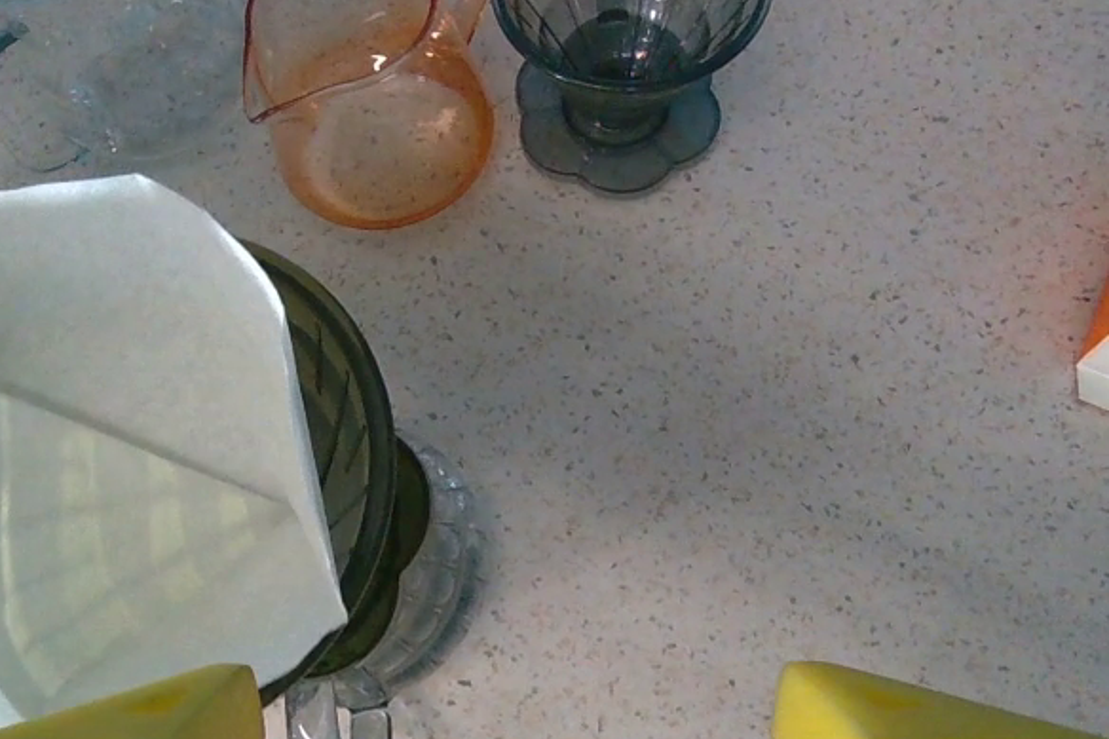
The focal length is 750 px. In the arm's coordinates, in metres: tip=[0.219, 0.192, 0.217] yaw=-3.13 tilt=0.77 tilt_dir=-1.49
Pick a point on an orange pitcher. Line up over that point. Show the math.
Orange pitcher: pixel (378, 122)
Where the gripper would land: (550, 674)
Error right in the picture ≈ -0.077 m
Error up in the picture ≈ 0.259 m
Picture right, in the arm's axes = (cos(yaw), sin(yaw)) = (cos(-3.13), sin(-3.13)) = (-1.000, -0.012)
Picture up, in the arm's axes = (-sin(yaw), cos(yaw)) = (0.012, -1.000)
Move = error right * picture right + error up * picture up = -0.077 * (-1.000, -0.012) + 0.259 * (0.012, -1.000) = (0.080, -0.258) m
Goal = tip + move = (0.219, 0.192) + (0.080, -0.258) = (0.299, -0.066) m
Distance to move = sqrt(0.080^2 + (-0.258)^2) = 0.270 m
Already lined up (within 0.02 m)? 0.270 >= 0.02, so no
